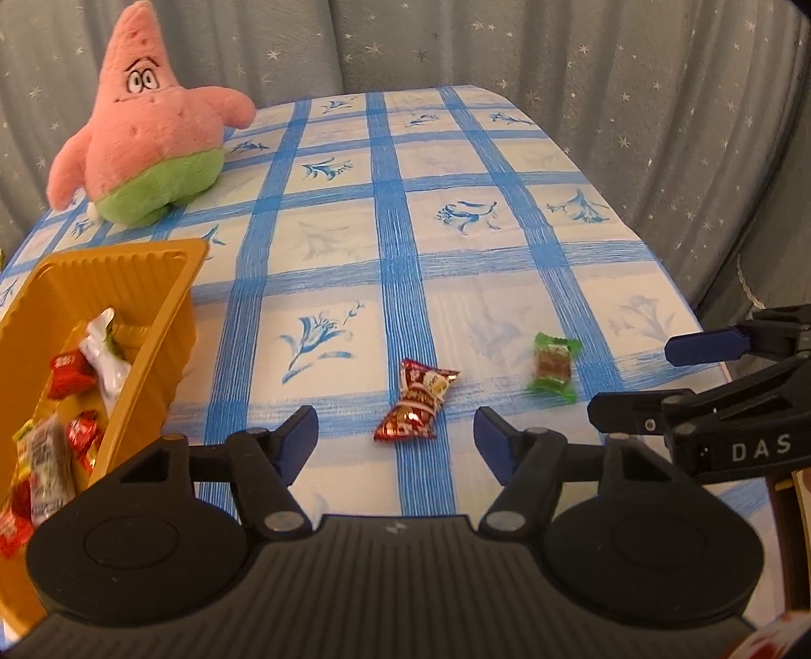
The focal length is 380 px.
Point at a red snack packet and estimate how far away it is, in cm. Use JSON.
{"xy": [424, 385], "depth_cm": 19.7}
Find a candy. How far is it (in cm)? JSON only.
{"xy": [553, 353], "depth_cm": 20.6}
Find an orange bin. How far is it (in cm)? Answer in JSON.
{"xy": [145, 280], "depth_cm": 22.7}
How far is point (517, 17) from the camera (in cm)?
46.8
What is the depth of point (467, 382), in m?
0.215
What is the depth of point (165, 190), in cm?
30.8
